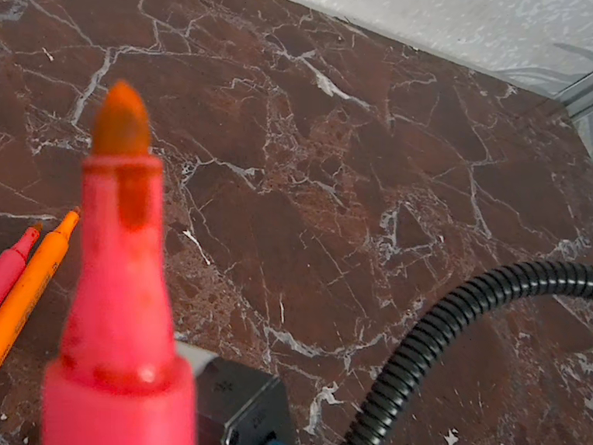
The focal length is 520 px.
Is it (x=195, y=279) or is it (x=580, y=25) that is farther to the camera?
(x=580, y=25)

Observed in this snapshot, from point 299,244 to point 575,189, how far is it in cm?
45.2

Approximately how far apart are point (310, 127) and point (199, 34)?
0.416 ft

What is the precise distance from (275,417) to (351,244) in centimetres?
28.3

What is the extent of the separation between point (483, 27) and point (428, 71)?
0.123 metres

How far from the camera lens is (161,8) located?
1.438 ft

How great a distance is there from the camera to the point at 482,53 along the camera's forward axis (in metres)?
0.788

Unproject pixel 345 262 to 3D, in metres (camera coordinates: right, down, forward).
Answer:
(0.031, 0.028, 0.446)

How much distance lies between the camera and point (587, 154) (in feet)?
2.680

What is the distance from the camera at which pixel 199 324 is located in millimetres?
336

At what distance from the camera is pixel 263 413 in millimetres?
176

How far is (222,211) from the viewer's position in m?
0.387

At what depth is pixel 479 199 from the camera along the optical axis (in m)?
0.608

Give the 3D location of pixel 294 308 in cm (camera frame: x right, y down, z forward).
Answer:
(-0.6, 5.6, 39.3)

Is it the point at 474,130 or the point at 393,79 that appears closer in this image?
the point at 393,79

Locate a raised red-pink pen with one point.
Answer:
(120, 442)

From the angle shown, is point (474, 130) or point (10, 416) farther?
point (474, 130)

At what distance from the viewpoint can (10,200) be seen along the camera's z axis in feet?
0.922
